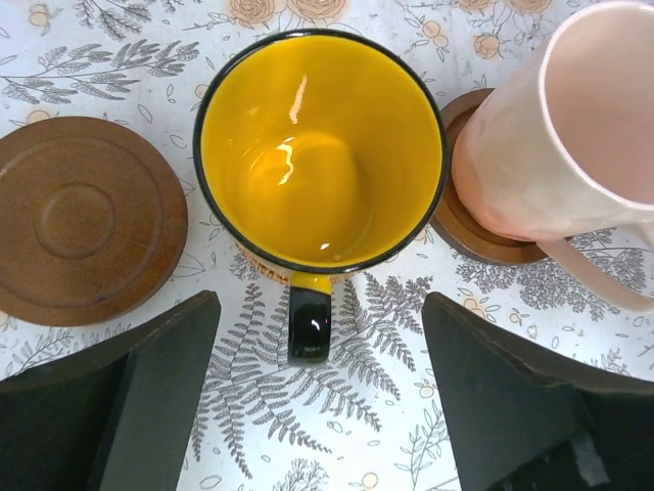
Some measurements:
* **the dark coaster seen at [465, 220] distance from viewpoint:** 228 mm.
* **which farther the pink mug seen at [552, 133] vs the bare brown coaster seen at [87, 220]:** The bare brown coaster.
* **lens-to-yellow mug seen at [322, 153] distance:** 216 mm.
